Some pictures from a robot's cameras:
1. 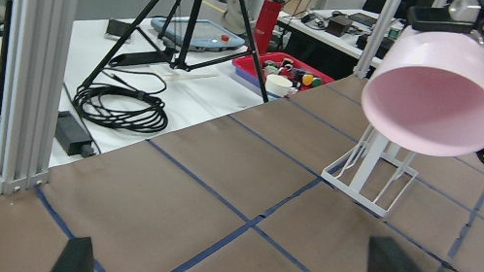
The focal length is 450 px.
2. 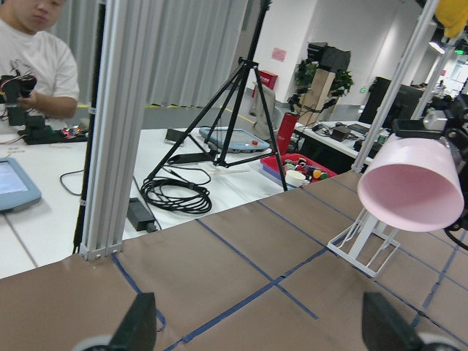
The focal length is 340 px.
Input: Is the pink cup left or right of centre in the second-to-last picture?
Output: right
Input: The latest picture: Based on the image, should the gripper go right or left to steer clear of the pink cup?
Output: left
